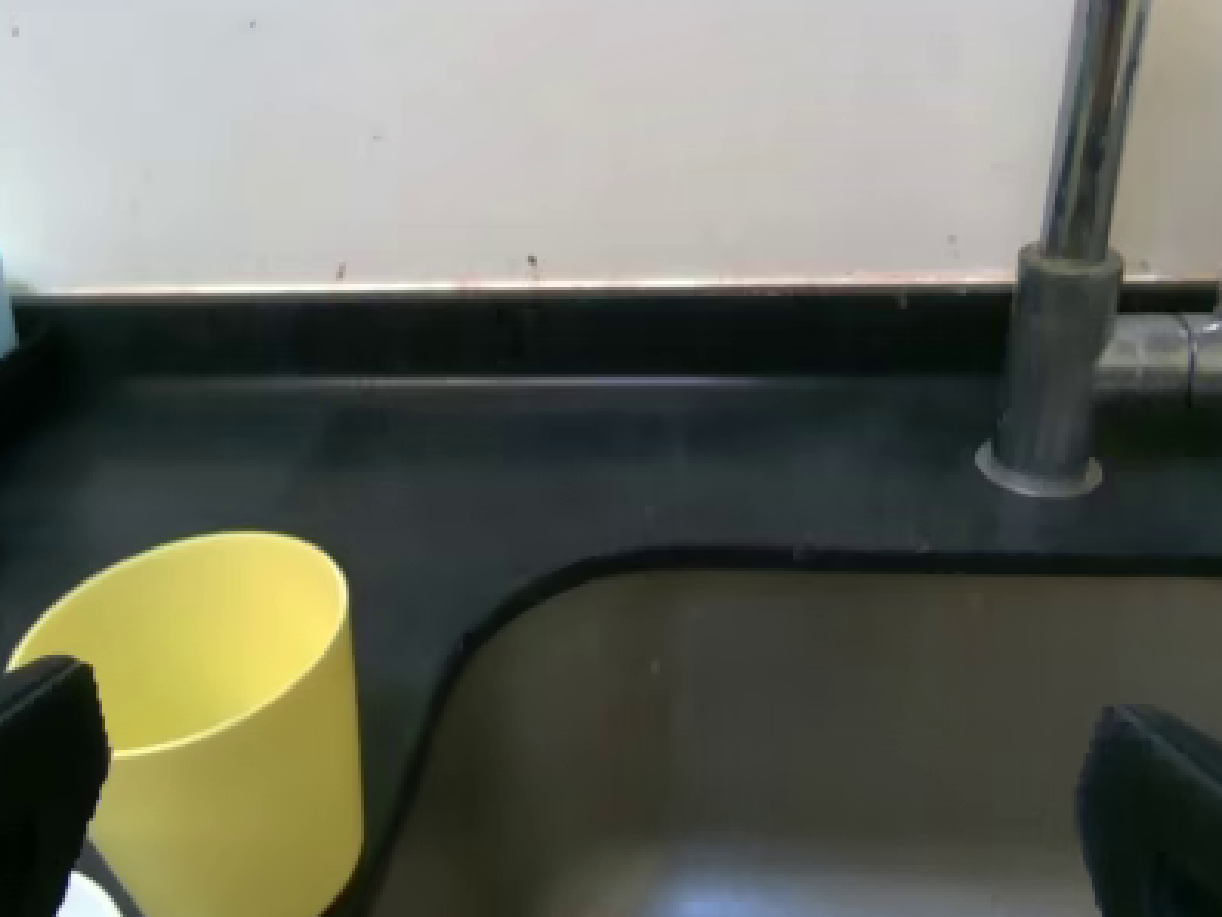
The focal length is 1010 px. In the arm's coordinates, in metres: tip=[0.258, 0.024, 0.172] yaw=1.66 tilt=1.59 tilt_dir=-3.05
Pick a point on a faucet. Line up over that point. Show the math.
Faucet: pixel (1090, 183)
Where the gripper would land: below the picture
Gap right in the picture ≈ 0.168 m
Gap up in the picture ≈ 0.283 m
Picture right, in the arm's axes = (cos(yaw), sin(yaw)) = (cos(1.66), sin(1.66)) = (-0.089, 0.996)
Picture up, in the arm's axes = (-sin(yaw), cos(yaw)) = (-0.996, -0.089)
Move = gap right × picture right + gap up × picture up = 0.168 × (-0.089, 0.996) + 0.283 × (-0.996, -0.089) = (-0.297, 0.142) m
New position = tip + move = (0.258, 0.024) + (-0.297, 0.142) = (-0.039, 0.166) m
Length of the move = √((-0.297)² + 0.142²) = 0.329 m
Lined up before moving (within 0.02 m)? 0.329 ≥ 0.02, so no
